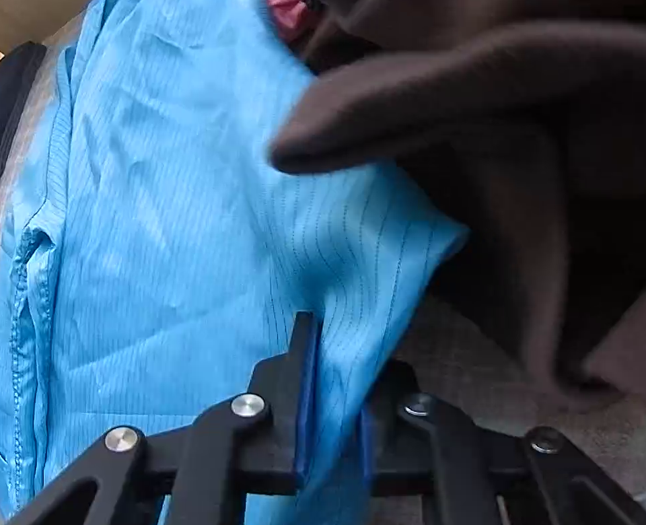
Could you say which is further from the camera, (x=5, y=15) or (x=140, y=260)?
(x=5, y=15)

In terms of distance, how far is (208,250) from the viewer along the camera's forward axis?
19.9 cm

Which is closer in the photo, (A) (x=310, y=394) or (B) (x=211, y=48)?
(A) (x=310, y=394)

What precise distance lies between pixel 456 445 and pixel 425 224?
54 millimetres

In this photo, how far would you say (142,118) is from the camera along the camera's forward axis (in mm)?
243

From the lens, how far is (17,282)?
0.845ft

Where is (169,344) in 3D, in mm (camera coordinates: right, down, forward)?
(-80, 44, 205)

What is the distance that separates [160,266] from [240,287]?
59 mm

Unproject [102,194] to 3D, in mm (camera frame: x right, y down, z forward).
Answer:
(-150, -43, 251)

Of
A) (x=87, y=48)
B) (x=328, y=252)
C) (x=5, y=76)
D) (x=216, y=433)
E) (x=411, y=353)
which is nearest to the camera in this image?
(x=216, y=433)

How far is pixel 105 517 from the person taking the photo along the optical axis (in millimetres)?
52

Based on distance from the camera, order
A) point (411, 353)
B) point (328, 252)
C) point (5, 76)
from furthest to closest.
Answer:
point (5, 76) → point (411, 353) → point (328, 252)

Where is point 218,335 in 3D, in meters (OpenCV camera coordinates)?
(-0.049, 0.035, 0.190)

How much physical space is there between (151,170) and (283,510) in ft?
0.661

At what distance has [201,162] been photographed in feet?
0.695

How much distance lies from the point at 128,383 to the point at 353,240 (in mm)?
177

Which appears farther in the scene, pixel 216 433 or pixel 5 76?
pixel 5 76

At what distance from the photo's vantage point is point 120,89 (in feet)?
0.859

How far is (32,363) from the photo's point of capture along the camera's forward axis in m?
0.246

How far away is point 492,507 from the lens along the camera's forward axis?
55 millimetres

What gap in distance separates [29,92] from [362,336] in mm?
671

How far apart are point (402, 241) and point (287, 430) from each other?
0.052 m

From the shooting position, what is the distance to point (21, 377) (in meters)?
0.246
